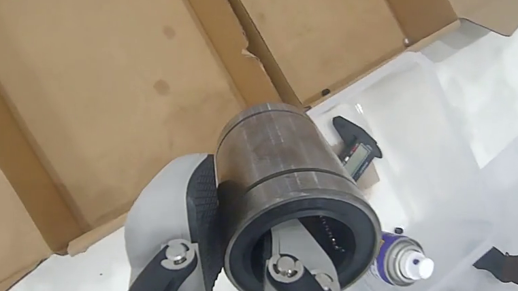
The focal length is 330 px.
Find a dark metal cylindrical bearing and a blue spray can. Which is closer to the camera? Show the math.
Dark metal cylindrical bearing: pixel (279, 171), depth ≈ 11.5 cm
Blue spray can: pixel (403, 264), depth ≈ 26.1 cm
Depths: 11.5 < 26.1
Answer: dark metal cylindrical bearing
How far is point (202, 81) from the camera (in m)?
0.334
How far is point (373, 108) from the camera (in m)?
0.378
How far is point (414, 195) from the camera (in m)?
0.387
